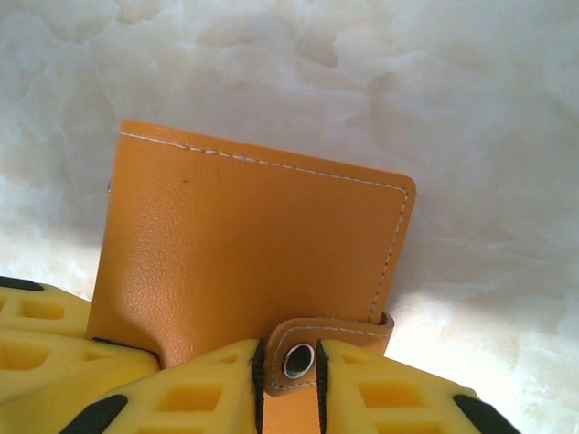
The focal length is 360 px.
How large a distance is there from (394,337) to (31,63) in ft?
0.603

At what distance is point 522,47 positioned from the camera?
0.091 metres

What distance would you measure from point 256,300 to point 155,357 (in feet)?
0.097

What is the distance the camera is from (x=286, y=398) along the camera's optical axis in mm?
100

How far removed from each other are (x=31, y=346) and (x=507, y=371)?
12.5 centimetres

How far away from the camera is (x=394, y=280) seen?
11.3 centimetres

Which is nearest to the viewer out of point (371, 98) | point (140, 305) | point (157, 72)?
point (140, 305)

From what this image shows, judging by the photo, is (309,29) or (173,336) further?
(309,29)

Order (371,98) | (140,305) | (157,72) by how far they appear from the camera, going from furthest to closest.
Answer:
(157,72) > (371,98) > (140,305)

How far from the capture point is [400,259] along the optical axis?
4.37 inches

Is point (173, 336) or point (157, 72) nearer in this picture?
point (173, 336)

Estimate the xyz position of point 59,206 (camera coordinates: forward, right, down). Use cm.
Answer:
(16.3, -10.5, -0.5)

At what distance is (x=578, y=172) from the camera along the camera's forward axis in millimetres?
91

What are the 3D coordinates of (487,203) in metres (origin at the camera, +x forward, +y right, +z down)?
(0.100, 0.055, -0.004)

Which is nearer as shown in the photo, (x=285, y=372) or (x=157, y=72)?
(x=285, y=372)

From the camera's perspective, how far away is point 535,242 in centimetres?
9.7

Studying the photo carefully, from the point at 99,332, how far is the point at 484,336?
0.107 meters

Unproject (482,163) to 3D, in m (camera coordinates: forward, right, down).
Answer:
(0.099, 0.053, -0.015)

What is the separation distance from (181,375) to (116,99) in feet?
0.376

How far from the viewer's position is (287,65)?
0.374 ft

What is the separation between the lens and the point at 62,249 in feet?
0.549

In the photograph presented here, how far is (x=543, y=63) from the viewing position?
90 millimetres

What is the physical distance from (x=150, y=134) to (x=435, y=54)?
0.078m
